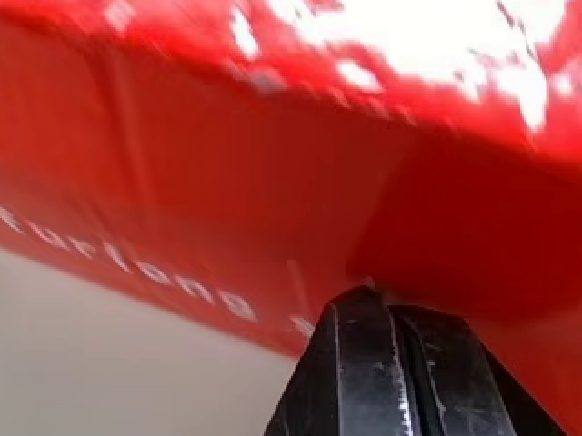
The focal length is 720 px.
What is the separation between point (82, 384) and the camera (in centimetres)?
14.3

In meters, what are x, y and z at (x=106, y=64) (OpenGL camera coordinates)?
(-0.020, 0.016, -0.080)

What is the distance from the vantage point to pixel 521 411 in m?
0.07

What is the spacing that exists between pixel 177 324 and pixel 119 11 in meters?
0.08

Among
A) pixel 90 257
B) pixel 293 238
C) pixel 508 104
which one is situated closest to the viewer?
pixel 508 104

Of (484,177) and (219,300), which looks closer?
(484,177)

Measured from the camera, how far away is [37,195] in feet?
0.41

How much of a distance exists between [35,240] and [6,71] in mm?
56

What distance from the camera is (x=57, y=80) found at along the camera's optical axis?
3.52 inches

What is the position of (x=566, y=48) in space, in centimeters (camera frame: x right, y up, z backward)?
(2.8, 1.7, -7.3)

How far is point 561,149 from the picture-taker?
0.07m

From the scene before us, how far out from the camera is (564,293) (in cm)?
8.5

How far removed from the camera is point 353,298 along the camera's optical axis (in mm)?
87

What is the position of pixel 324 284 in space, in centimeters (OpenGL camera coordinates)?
(0.5, -0.9, -9.9)

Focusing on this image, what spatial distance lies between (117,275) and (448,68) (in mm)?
88

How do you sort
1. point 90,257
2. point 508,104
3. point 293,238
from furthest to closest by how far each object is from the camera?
point 90,257
point 293,238
point 508,104

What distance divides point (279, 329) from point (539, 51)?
0.07 metres

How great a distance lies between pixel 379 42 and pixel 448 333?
0.110ft

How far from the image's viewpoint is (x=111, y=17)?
7.8cm

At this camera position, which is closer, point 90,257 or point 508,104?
point 508,104

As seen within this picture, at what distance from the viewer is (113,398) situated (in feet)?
0.46

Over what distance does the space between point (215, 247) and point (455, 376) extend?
48 millimetres

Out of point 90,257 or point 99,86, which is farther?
point 90,257
